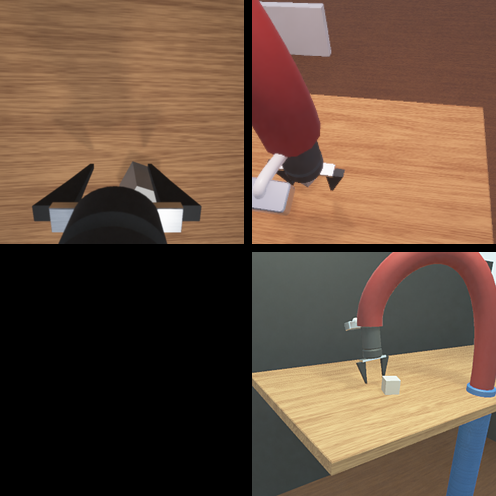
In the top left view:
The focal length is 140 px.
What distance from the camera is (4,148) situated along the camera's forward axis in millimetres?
181

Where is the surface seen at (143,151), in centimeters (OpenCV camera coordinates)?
(2.9, 3.9, 19.0)

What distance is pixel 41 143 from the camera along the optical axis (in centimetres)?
18.0

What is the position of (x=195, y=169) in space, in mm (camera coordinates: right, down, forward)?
(107, 68, 204)

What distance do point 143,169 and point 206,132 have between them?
0.311 ft

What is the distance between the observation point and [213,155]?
0.197 metres

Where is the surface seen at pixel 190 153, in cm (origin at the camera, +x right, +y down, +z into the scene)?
(9.4, 4.3, 19.4)

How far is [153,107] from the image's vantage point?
169 millimetres

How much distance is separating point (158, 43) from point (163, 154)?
0.441 ft

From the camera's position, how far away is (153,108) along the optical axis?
0.555 feet

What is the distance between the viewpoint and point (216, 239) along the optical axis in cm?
26.7

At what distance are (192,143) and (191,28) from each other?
13.3 cm

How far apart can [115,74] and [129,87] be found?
0.020 metres

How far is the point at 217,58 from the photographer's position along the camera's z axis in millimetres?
152

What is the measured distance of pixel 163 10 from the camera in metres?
0.135

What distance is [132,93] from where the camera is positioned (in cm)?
16.2

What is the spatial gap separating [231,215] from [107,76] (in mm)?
309
